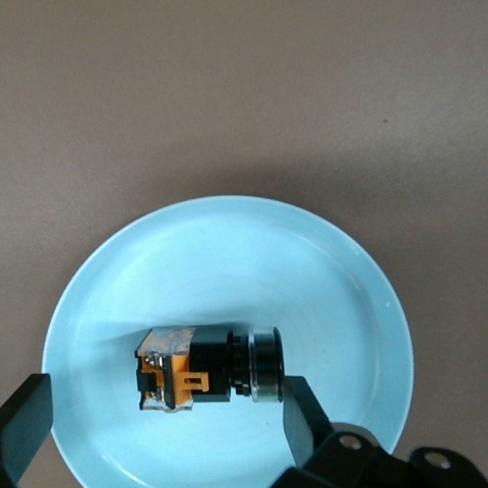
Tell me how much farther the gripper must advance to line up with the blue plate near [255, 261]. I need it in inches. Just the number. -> 1.7
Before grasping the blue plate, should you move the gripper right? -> Yes
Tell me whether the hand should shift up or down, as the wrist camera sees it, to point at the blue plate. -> up
